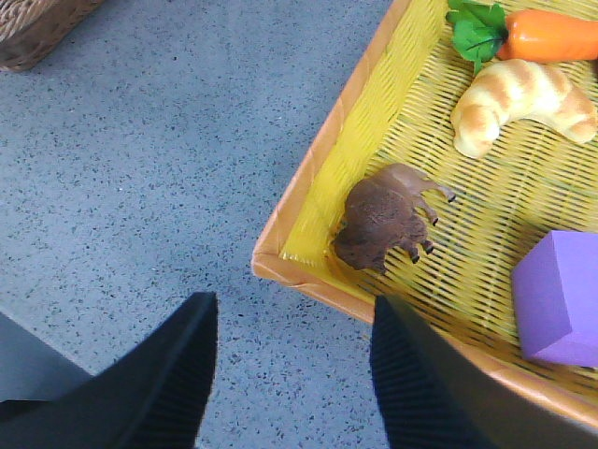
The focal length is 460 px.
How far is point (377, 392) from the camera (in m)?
0.111
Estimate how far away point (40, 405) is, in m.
0.275
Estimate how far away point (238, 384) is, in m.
0.282
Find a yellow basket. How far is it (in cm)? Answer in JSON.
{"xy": [534, 184], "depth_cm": 34.5}
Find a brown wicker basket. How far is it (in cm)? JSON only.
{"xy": [34, 25], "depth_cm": 35.1}
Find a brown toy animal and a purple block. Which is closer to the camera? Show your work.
Brown toy animal: at (385, 222), depth: about 28.7 cm
Purple block: at (555, 278), depth: about 25.5 cm
Depths: 25.5 < 28.7
Closer: purple block
